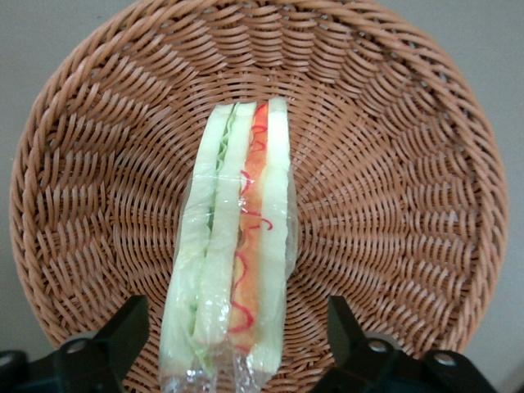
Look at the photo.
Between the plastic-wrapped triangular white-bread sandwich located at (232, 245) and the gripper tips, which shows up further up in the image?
The plastic-wrapped triangular white-bread sandwich located at (232, 245)
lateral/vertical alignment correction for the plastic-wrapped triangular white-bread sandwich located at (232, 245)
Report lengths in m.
0.002 metres to the left / 0.037 metres up
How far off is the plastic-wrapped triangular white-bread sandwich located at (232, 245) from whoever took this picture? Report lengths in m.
Around 0.138 metres
